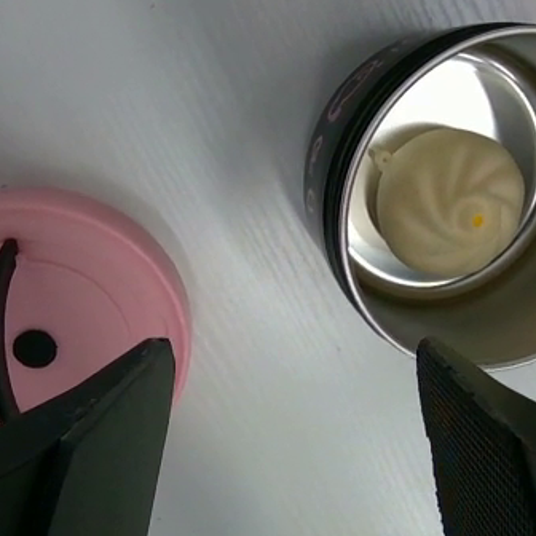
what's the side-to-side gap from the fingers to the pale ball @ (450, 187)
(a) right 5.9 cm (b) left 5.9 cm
(a) right 5.9 cm
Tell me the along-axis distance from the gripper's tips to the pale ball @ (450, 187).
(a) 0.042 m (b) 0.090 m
(b) 0.090 m
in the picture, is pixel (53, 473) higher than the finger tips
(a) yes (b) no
(b) no
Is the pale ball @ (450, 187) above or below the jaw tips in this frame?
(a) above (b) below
(a) above
